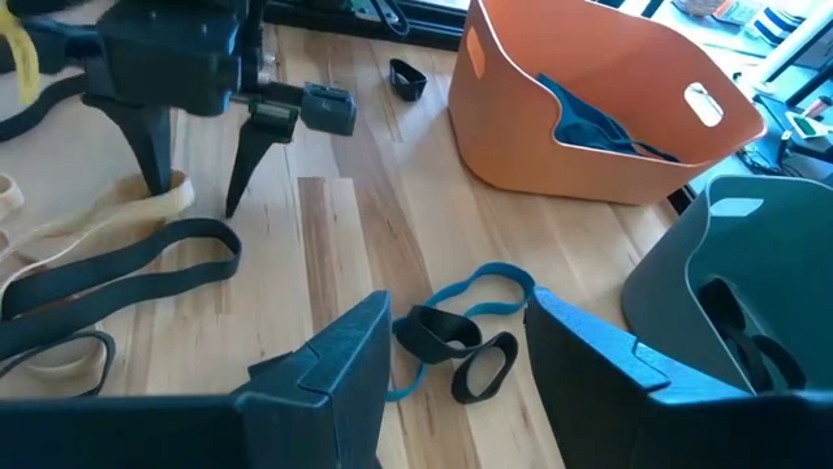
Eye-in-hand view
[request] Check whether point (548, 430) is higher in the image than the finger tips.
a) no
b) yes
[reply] a) no
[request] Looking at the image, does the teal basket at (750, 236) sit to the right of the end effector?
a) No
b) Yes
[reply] b) Yes
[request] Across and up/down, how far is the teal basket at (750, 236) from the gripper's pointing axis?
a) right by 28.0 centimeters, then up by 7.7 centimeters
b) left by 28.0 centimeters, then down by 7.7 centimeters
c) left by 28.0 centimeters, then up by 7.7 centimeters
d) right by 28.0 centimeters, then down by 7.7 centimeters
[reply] d) right by 28.0 centimeters, then down by 7.7 centimeters
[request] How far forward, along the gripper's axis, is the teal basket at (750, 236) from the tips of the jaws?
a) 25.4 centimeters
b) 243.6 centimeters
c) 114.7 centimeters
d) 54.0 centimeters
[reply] a) 25.4 centimeters
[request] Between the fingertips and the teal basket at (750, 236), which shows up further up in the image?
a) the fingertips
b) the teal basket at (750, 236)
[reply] b) the teal basket at (750, 236)
